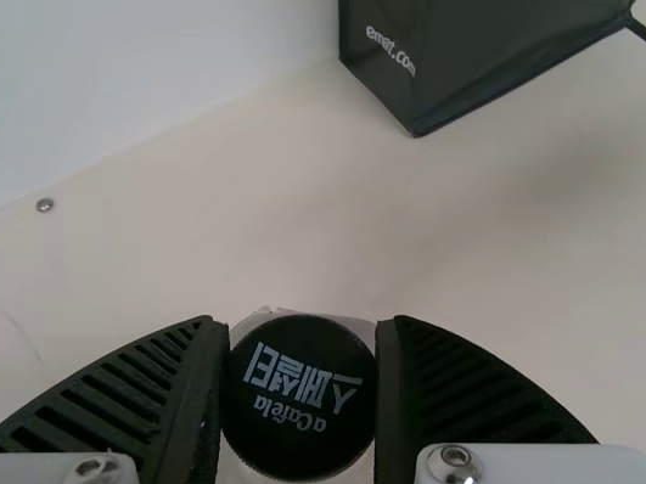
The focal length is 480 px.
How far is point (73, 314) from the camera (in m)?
0.37
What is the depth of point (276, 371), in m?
0.11
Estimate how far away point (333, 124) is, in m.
0.45
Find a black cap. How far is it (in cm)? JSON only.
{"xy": [299, 395], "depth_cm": 10.9}
